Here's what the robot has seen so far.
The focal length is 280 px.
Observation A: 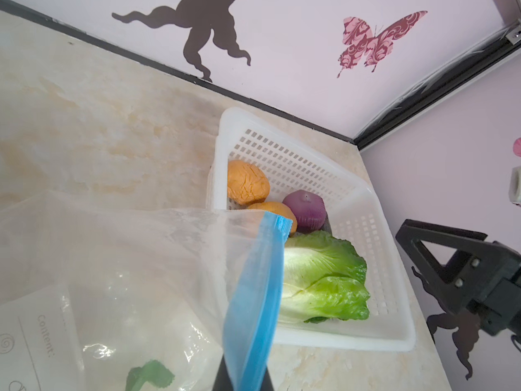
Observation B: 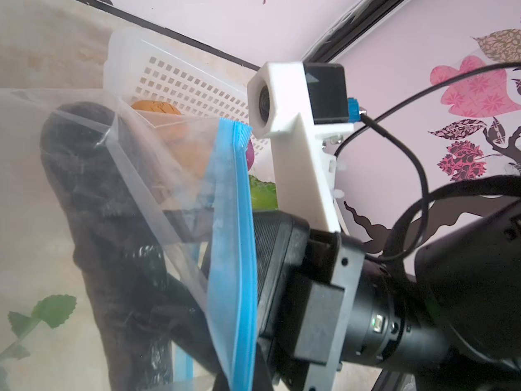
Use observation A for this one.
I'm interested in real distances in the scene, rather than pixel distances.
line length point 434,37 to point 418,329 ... 61 centimeters
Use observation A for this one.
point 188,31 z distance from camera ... 47 centimeters
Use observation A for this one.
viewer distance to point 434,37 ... 65 centimeters
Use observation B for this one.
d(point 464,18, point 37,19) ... 78 centimeters
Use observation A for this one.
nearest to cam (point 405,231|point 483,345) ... point 405,231
